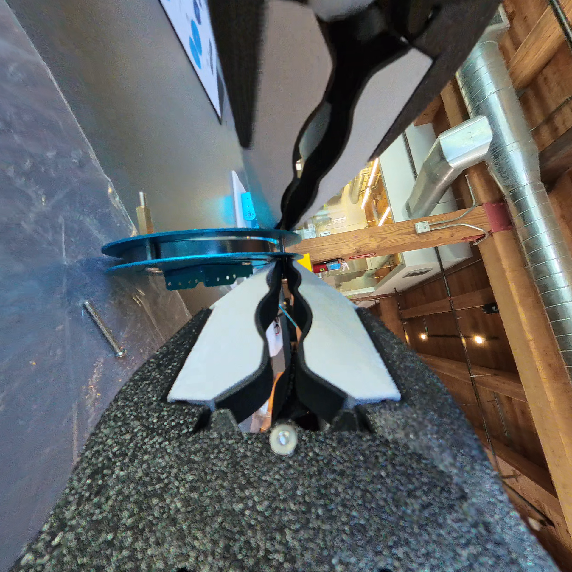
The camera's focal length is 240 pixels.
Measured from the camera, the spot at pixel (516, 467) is 332.2 centimeters away.
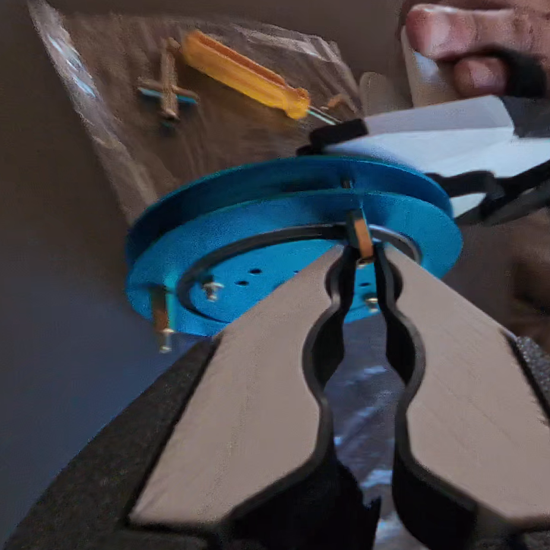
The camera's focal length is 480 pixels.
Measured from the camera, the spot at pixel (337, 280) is 11.4 centimeters away.
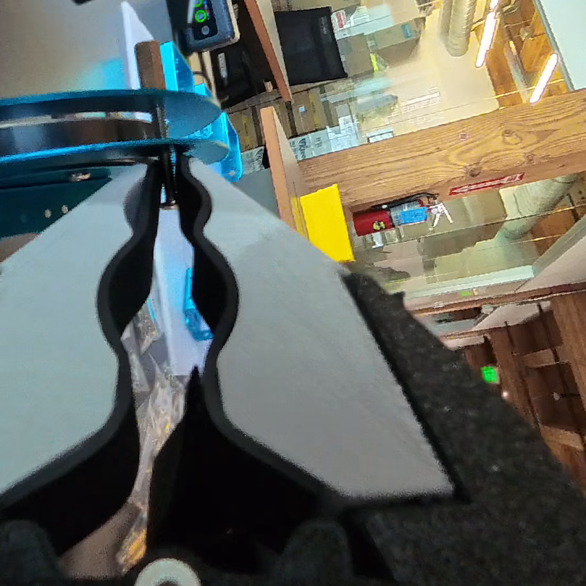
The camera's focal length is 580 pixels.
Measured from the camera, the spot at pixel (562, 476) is 7.6 centimeters away.
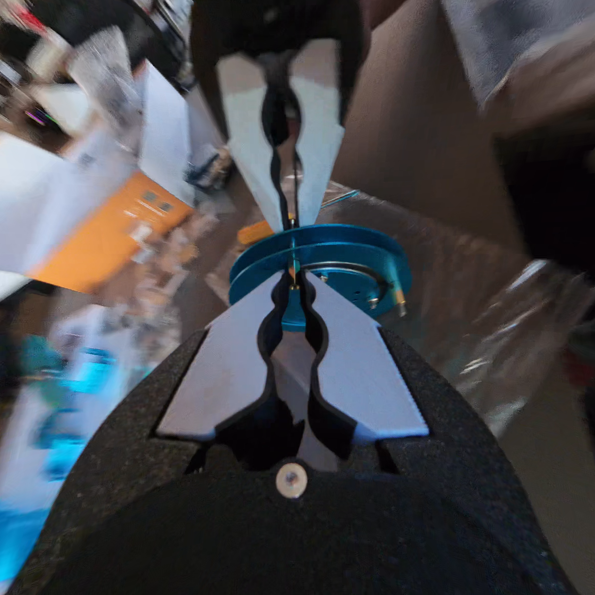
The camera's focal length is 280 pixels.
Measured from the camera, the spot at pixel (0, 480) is 42.8 centimeters away.
